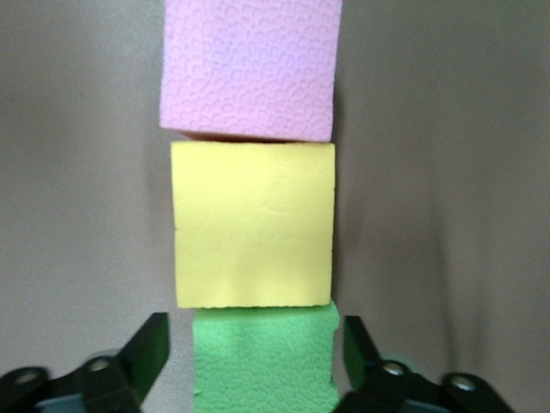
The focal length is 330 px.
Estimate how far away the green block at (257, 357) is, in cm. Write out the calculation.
Actual span ≈ 5.4 cm
Edge pixels: (193, 357), (333, 357)
Apparent span = 333 − 193 = 140 px
Depth = focal length × actual span ÷ apparent span = 330 × 5.4 ÷ 140 = 12.7 cm
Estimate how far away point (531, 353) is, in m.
0.204
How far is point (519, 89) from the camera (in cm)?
18.2
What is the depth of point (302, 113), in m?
0.114
